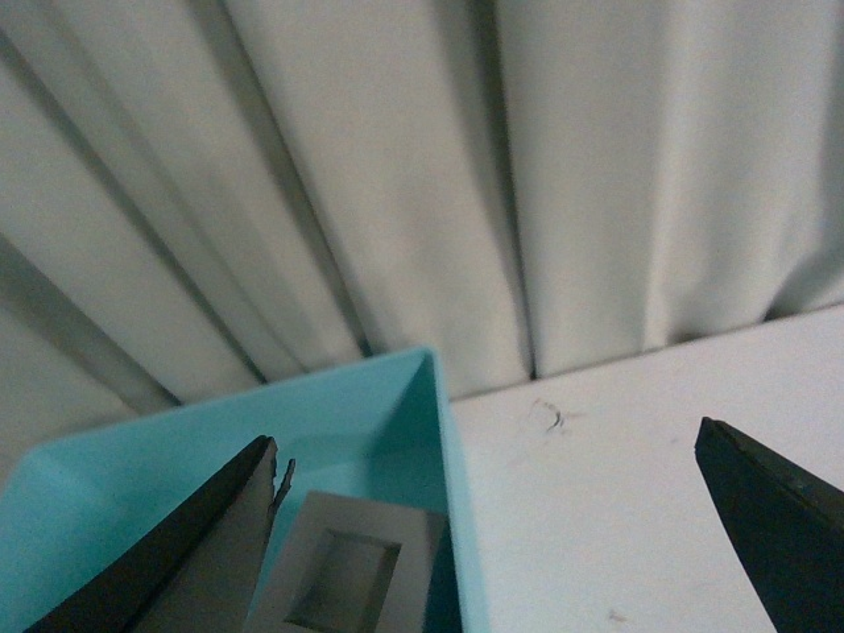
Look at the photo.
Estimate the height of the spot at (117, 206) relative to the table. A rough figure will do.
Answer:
10 inches
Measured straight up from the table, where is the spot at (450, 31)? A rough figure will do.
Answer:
11 inches
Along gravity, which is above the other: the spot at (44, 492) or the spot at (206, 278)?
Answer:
The spot at (206, 278)
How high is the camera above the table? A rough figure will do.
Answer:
14 inches
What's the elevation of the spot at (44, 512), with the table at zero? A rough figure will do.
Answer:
3 inches
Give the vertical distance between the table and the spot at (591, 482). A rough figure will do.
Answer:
0 inches
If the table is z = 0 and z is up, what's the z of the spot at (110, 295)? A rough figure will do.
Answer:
8 inches
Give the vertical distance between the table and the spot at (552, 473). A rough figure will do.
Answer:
0 inches
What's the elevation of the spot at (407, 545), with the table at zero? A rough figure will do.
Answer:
3 inches
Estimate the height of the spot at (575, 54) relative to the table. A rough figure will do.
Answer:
10 inches
